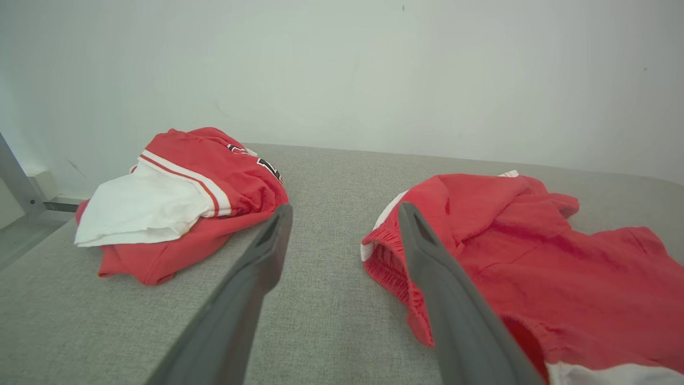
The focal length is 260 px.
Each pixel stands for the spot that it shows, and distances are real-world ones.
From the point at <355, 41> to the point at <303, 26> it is 4 in.
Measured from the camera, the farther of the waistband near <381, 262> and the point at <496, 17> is the point at <496, 17>.
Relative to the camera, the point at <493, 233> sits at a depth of 11 in.
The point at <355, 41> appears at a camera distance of 21 in.
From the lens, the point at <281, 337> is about 7 in away.
